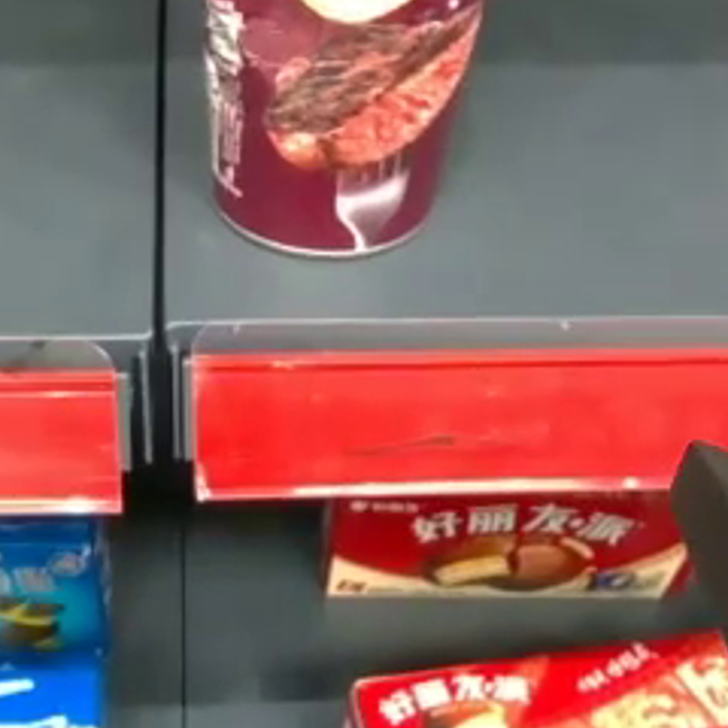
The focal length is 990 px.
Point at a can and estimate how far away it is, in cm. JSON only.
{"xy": [338, 28], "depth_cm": 22.5}
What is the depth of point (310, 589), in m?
0.659
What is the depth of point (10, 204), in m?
0.293
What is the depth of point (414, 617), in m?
0.647
